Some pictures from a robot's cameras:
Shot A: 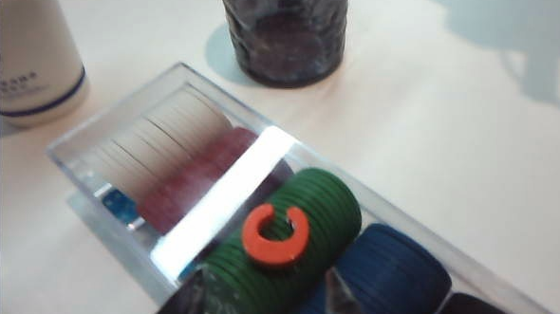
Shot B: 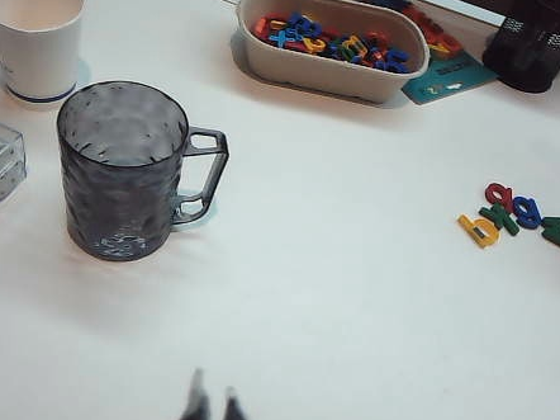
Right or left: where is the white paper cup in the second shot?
left
